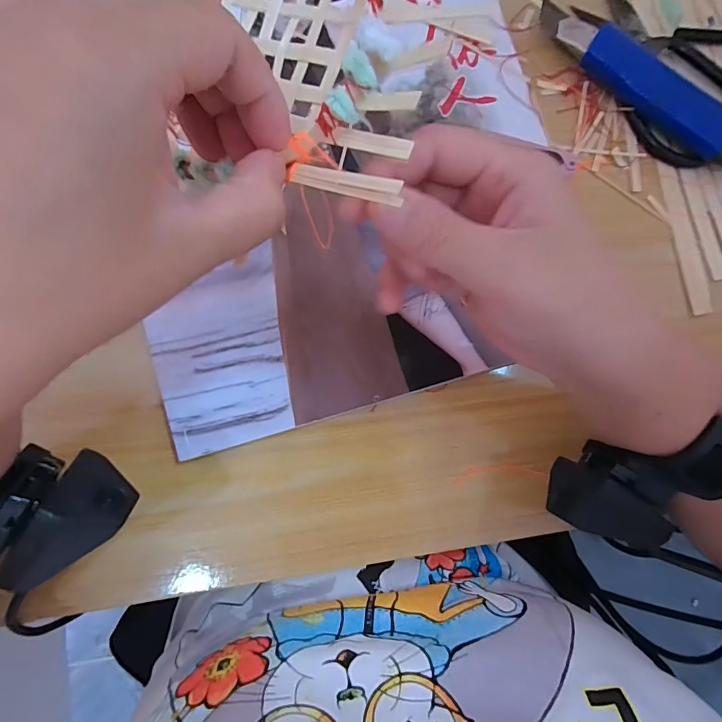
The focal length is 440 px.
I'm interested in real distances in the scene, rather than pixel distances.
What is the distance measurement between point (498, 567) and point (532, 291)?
20.5cm

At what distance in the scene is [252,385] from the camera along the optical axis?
26.7cm

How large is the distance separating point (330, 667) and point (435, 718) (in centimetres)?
5.0

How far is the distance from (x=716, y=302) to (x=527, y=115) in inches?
7.25

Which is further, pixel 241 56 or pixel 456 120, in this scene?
pixel 456 120

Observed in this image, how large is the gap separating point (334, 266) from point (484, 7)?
0.219 metres

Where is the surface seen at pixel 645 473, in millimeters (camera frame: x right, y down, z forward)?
(139, 55, 204)

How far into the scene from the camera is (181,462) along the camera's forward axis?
0.262 metres

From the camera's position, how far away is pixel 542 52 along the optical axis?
32.0 cm

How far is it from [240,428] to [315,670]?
132mm

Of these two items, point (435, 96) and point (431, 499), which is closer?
point (431, 499)

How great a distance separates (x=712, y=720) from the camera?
0.164 meters

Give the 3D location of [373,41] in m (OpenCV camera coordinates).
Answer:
(0.004, -0.104, 0.150)

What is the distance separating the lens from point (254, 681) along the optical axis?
190 millimetres

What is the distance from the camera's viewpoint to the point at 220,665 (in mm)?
203

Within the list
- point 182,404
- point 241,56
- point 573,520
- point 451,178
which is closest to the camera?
point 241,56

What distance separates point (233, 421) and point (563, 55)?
344 mm

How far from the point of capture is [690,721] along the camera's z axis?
0.163 meters

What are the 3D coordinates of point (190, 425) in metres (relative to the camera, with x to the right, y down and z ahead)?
(-0.099, 0.038, 0.258)

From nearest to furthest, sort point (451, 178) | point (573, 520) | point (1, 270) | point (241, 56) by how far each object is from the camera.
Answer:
point (1, 270)
point (241, 56)
point (451, 178)
point (573, 520)

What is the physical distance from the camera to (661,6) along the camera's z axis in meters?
0.323

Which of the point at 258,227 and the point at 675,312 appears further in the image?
the point at 675,312

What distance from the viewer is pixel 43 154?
10.1 centimetres
